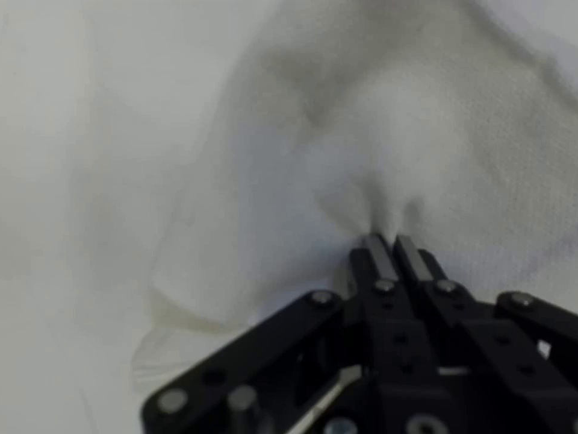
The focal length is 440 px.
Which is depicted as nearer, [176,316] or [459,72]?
[459,72]

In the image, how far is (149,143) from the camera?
0.612 ft

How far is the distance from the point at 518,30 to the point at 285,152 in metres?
0.090

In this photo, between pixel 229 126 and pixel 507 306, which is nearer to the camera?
pixel 507 306

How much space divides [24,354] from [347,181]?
0.617 feet

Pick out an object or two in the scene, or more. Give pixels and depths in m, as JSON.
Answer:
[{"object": "cloth", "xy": [438, 157], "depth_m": 0.158}]

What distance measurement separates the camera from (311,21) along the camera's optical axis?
152mm

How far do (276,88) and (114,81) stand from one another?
6.9 centimetres

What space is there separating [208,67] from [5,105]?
0.298ft

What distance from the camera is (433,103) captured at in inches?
6.08

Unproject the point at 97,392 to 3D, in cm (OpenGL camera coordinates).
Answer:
(-9.7, -8.9, -22.8)

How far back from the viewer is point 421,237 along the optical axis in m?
0.165

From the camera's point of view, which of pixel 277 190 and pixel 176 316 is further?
pixel 176 316

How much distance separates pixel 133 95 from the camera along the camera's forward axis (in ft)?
0.597

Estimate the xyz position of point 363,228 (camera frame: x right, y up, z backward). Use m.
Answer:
(0.028, -0.004, -0.166)

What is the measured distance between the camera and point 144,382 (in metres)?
0.212

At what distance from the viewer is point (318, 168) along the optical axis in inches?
6.36

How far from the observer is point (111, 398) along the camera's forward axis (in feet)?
0.748
